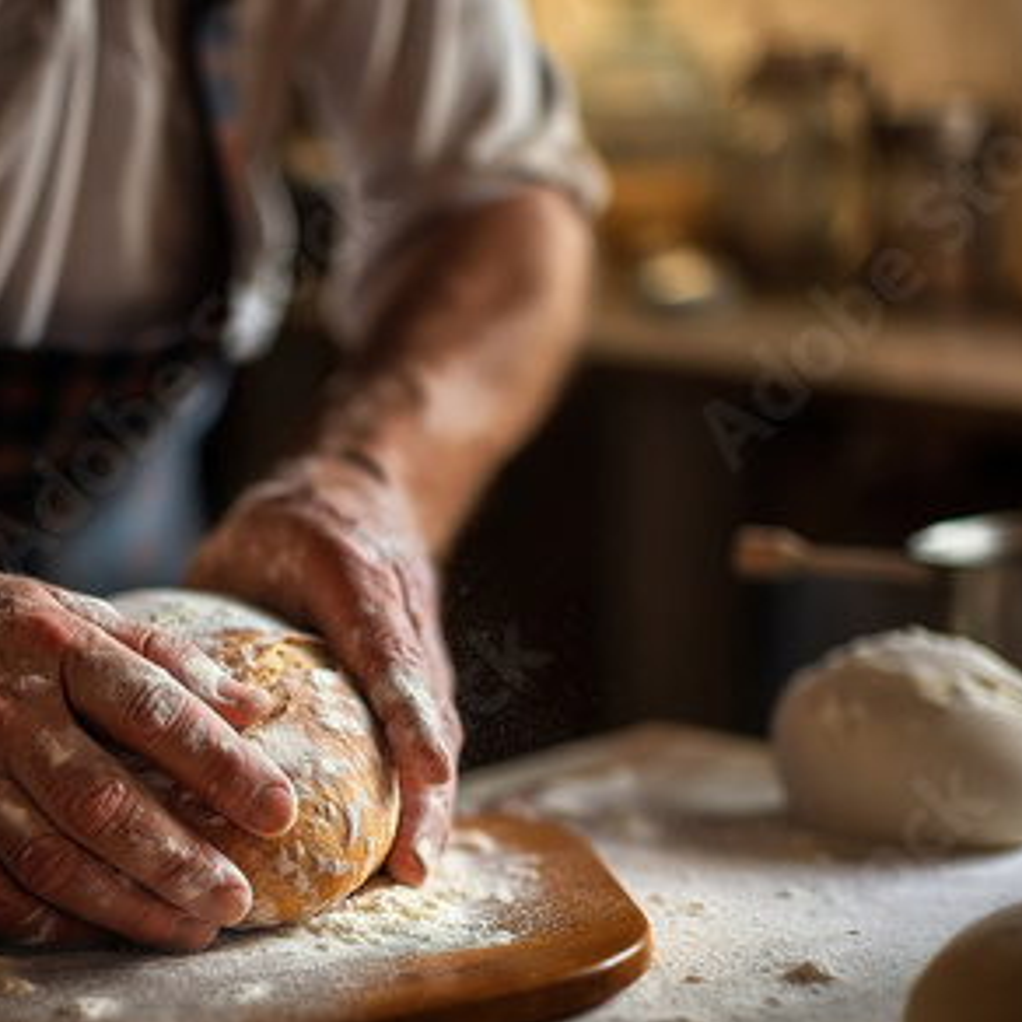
From the lens, the baked bread roll is about 1.19 meters away.
The baked bread roll at [299, 750] and the glass jar at [649, 127] are 1.31 meters apart.
Between the surface at [775, 208] and the surface at [131, 397], the object deeper in the scene is the surface at [775, 208].
The estimated distance from the surface at [810, 736] to the surface at [638, 162] is 1.18 meters.
